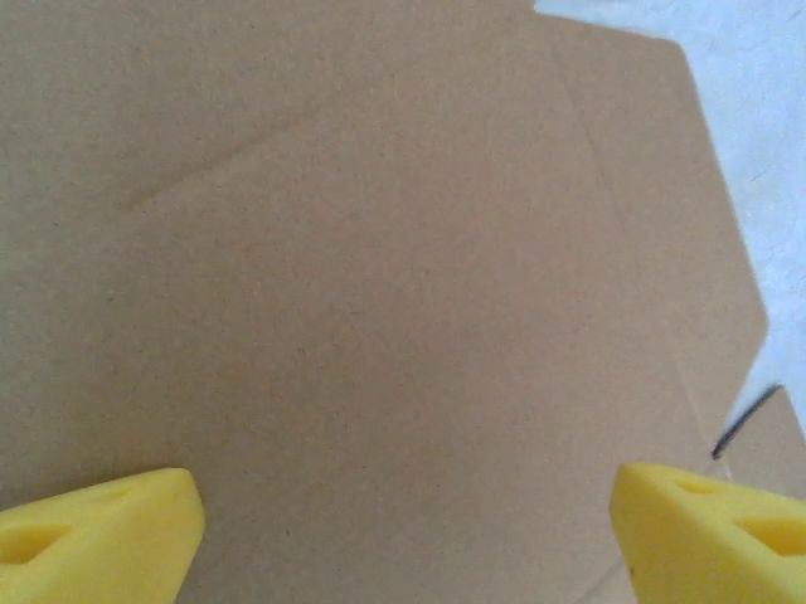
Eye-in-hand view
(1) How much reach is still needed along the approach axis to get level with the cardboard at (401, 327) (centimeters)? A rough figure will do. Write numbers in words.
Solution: Three centimetres
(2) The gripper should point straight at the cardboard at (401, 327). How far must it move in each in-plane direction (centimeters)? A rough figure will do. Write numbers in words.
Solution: Zero centimetres to the right, two centimetres up
